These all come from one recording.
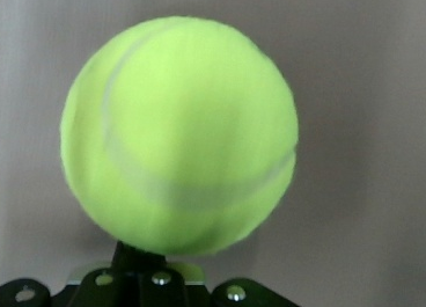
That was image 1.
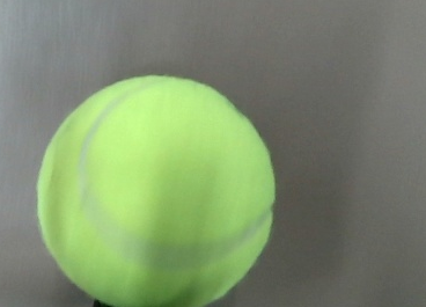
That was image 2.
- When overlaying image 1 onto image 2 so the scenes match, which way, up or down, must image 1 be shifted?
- down
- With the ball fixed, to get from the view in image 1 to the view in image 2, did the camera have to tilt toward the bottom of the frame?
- no
